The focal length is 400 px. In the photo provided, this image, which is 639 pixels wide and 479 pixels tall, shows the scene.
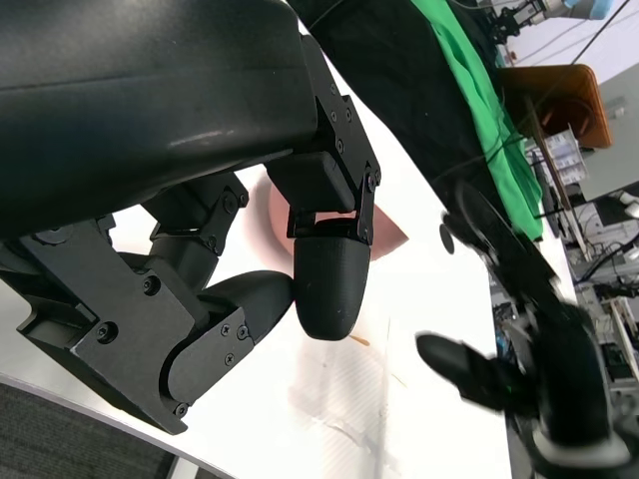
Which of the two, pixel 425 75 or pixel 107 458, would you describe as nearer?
pixel 107 458

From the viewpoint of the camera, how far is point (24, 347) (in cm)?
18.3

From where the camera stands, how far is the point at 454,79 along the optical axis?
2.679 ft

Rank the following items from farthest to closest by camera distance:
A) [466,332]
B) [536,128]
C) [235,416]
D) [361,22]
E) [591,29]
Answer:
1. [591,29]
2. [536,128]
3. [361,22]
4. [466,332]
5. [235,416]

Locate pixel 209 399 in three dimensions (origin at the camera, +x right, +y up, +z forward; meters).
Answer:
(-0.073, -0.101, 0.248)

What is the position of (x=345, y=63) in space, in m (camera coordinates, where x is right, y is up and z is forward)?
(0.043, 0.358, 0.801)

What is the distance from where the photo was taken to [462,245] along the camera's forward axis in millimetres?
756

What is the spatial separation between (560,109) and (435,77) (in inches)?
16.85

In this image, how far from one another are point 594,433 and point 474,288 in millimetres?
529

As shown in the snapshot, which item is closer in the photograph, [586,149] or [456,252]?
[456,252]

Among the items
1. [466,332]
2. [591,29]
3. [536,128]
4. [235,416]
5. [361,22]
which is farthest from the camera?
[591,29]

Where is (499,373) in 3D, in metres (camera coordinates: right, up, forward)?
(0.112, -0.086, 0.251)

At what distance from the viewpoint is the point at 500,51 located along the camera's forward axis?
131.8cm

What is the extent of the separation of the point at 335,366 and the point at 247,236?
142 millimetres

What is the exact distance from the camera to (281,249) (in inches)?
13.61

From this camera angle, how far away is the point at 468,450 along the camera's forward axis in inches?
20.06

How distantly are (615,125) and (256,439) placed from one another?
5.307 feet

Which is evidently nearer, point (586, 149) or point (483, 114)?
point (483, 114)

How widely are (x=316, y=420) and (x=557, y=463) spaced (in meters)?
0.167

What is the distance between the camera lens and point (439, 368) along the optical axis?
0.244 m

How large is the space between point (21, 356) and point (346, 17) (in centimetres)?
77.4

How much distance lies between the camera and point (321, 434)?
315mm

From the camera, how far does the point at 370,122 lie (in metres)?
0.593
